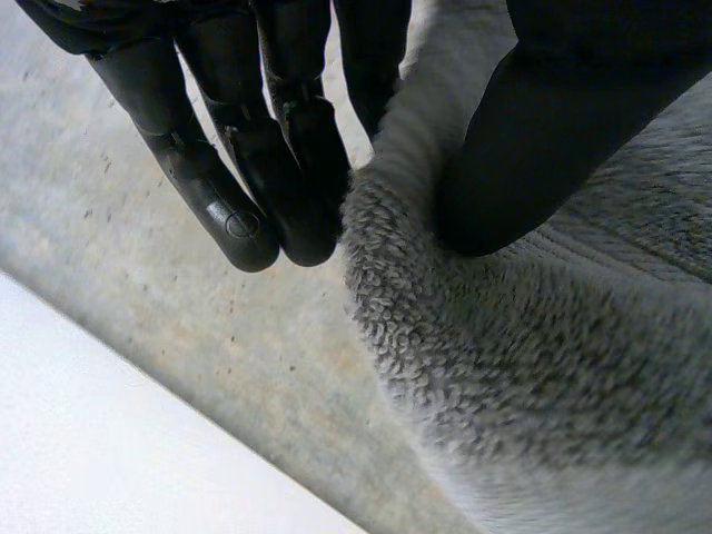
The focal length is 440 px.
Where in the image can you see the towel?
(534,368)

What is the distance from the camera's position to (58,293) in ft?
2.273

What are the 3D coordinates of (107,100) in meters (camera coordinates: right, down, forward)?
(-0.367, -0.250, 0.636)

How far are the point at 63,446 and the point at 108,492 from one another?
9.4 cm

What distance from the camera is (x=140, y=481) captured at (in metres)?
0.609

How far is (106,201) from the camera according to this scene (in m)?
0.653

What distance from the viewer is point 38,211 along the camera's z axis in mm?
689

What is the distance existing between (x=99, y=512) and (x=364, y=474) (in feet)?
1.202

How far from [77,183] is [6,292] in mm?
216

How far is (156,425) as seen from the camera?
2.085 ft

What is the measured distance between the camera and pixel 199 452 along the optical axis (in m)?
0.626

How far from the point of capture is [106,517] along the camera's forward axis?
23.25 inches

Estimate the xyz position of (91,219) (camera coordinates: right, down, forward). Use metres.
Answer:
(-0.406, -0.078, 0.663)

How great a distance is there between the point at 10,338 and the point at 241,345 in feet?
1.211

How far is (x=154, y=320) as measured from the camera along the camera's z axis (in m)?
0.653
